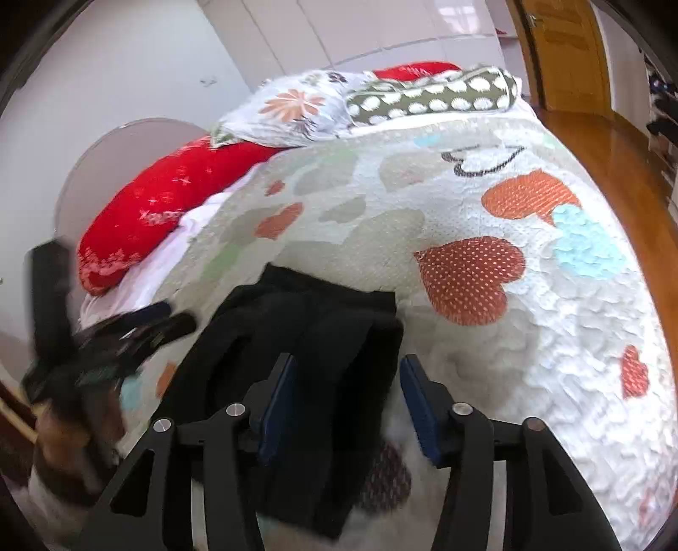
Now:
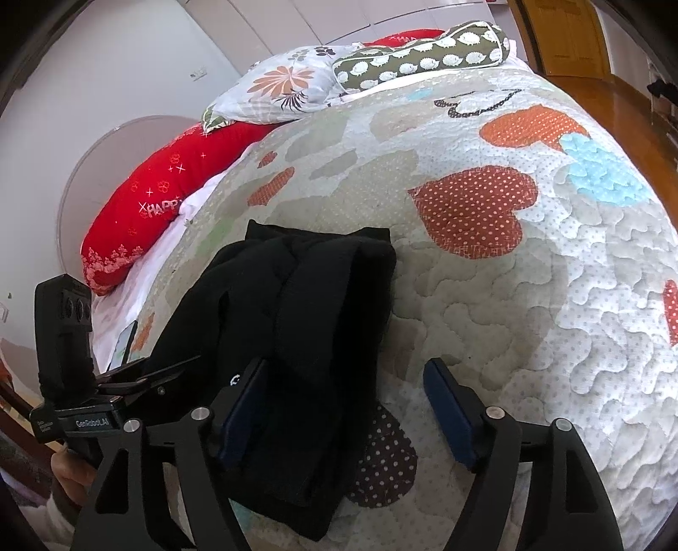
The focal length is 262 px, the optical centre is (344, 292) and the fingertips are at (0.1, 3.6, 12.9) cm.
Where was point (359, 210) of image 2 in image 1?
[368, 265]
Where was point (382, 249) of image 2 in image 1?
[392, 323]
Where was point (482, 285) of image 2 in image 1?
[469, 349]
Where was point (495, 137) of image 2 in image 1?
[495, 207]
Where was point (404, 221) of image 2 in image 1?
[408, 283]
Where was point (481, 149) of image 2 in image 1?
[481, 218]
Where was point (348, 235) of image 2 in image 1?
[361, 299]
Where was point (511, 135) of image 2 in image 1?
[509, 206]
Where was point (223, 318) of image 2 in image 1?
[236, 357]
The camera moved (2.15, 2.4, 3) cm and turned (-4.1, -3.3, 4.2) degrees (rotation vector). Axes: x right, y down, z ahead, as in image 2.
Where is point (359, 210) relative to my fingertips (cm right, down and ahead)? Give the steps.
Same point in image 1: (368, 265)
Lens distortion: too large to triangulate
Estimated depth ≈ 20.9 cm
Right of the camera ≈ 1.2 cm
Down from the camera ≈ -6.8 cm
Offset = (right, down, depth) − fingertips = (1.2, -6.8, 20.9) − (0.1, 3.6, 12.9) = (1.1, -10.4, 8.0) cm
Between the fingers? no
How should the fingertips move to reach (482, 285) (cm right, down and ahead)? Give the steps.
Same point in image 1: (469, 349)
Lens distortion: too large to triangulate
Estimated depth ≈ 12.6 cm
Right of the camera ≈ 7.3 cm
Down from the camera ≈ -0.4 cm
Offset = (right, down, depth) − fingertips = (7.3, -0.4, 12.6) − (0.1, 3.6, 12.9) = (7.2, -4.0, -0.3) cm
Between the fingers? no
